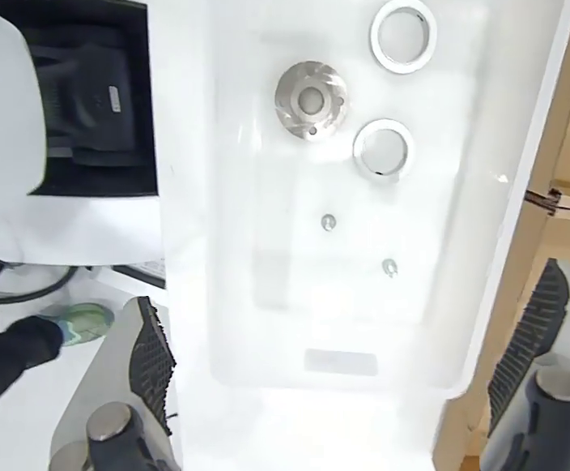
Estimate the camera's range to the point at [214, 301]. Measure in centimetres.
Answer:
29.0
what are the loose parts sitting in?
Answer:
they're sitting in a shallow white plastic bin.
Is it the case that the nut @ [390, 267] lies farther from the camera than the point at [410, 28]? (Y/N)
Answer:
Y
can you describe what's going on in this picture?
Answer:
a gripper with dark ridged pads is held over a white bin holding a few parts. there's a round metal piece with holes in it, two pale rings and two small shiny metal bits. off to the left there's some white and black equipment, and a tan strip runs along the right side.
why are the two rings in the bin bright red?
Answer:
they're not red, they're white
